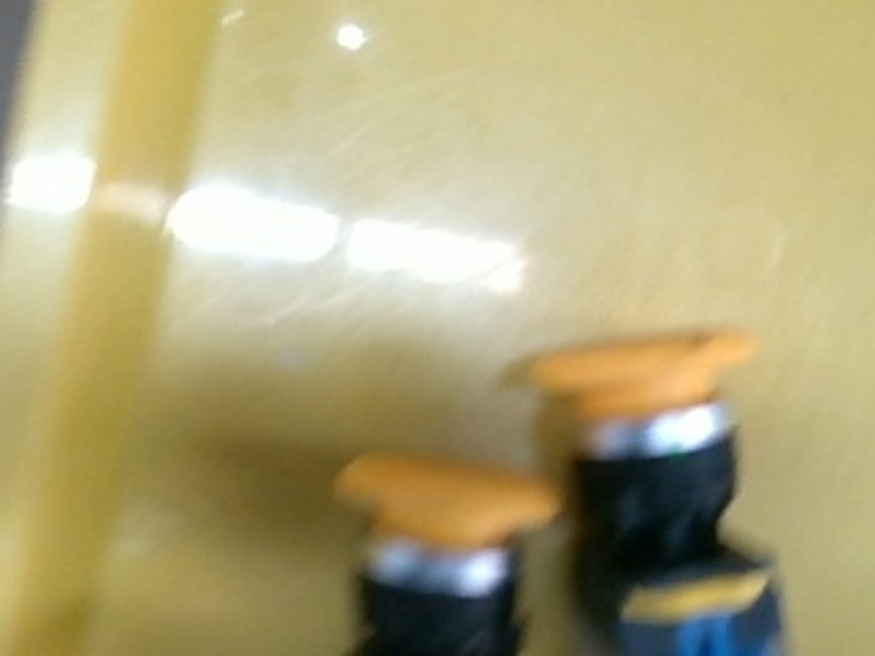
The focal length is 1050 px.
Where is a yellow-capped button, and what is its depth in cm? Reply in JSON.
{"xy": [440, 502], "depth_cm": 17.8}
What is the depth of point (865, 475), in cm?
21.1
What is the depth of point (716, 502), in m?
0.18
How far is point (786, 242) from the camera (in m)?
0.20
